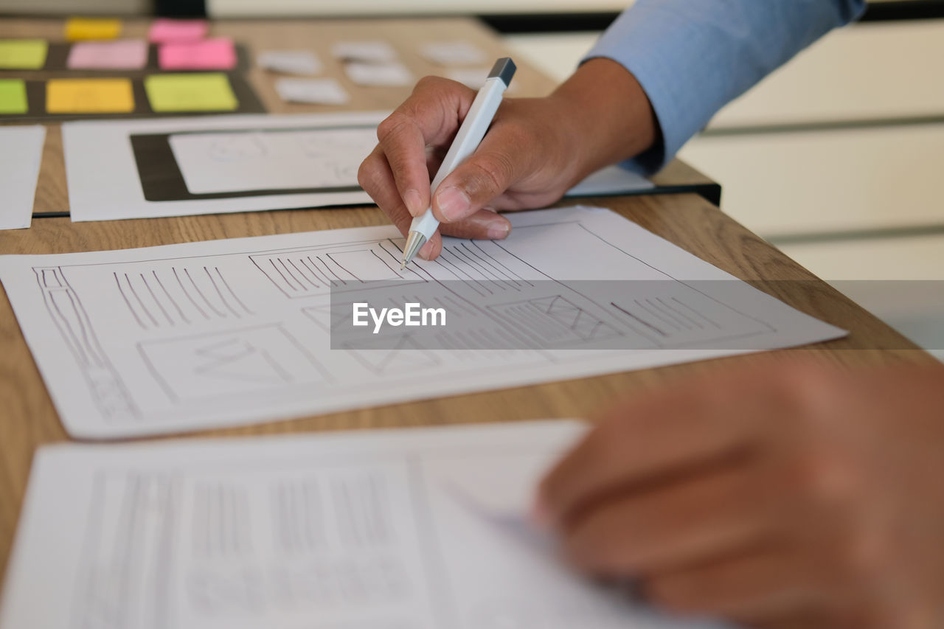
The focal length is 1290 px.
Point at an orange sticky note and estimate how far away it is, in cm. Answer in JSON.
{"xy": [90, 95], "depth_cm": 100.8}
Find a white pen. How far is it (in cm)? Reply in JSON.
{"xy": [462, 147], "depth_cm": 77.4}
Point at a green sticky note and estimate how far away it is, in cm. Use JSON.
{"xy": [191, 93], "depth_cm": 102.7}
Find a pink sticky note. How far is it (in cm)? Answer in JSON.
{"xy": [108, 54], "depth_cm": 111.8}
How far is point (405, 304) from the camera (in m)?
0.713
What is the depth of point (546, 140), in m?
0.810
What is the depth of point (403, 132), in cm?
78.0
